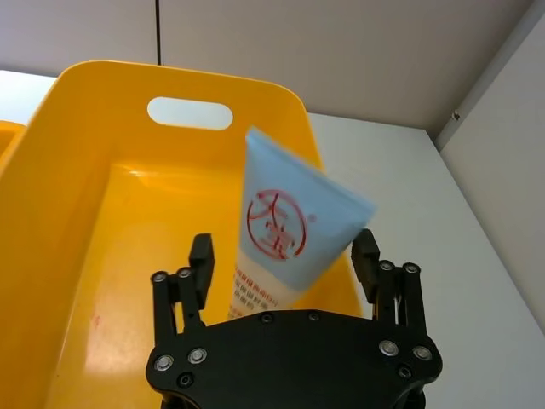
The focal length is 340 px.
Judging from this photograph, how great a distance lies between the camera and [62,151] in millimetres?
241

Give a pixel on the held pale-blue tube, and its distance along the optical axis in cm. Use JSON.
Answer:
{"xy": [284, 226], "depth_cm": 15.6}

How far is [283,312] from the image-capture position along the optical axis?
0.121 meters

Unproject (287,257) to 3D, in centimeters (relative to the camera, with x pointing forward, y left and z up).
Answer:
(16.1, -0.6, -2.6)

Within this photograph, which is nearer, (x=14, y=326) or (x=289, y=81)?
(x=14, y=326)

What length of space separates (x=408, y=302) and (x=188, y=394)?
9.2 centimetres

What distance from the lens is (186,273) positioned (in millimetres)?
148

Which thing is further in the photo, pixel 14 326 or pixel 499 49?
pixel 499 49

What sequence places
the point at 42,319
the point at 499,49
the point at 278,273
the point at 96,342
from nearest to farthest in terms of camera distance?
the point at 278,273 < the point at 42,319 < the point at 96,342 < the point at 499,49

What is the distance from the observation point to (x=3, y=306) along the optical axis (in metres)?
0.179

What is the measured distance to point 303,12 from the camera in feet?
1.184

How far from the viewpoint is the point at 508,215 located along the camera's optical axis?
13.67 inches

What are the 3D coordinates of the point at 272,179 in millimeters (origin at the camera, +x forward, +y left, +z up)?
(153, 1, 11)

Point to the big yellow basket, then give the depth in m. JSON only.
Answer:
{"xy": [77, 205], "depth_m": 0.265}

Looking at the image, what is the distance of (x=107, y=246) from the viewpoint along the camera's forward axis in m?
0.279

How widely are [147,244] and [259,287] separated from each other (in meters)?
0.153

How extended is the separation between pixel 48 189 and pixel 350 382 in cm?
22.0

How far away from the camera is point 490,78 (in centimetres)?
39.4

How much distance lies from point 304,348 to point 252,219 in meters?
0.070
